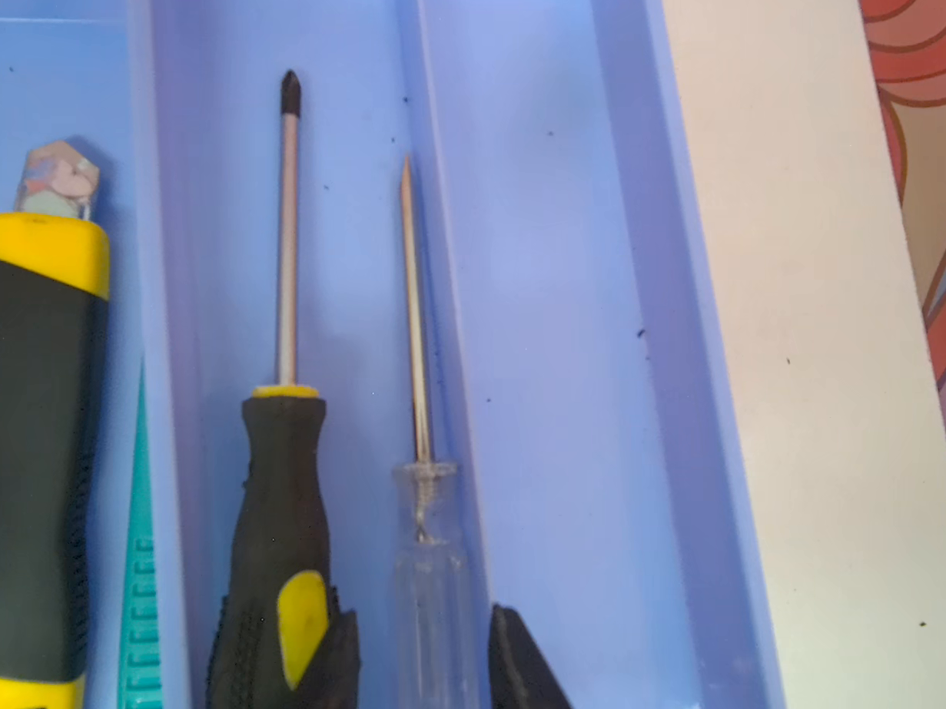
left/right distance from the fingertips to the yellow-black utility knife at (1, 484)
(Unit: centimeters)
9.8 centimeters to the left, roughly.
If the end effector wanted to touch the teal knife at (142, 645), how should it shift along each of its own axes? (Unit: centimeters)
Go 6.5 centimeters to the left, 3.0 centimeters down and 2.0 centimeters forward.
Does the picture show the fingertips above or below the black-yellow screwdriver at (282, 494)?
In the picture, the fingertips are below the black-yellow screwdriver at (282, 494).
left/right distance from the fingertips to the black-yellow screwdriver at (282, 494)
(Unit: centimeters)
2.5 centimeters to the left, roughly.
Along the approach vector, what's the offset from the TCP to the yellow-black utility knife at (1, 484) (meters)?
0.036 meters in the pointing direction.
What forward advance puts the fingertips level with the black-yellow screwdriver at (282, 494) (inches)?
Approximately 0.7 inches.
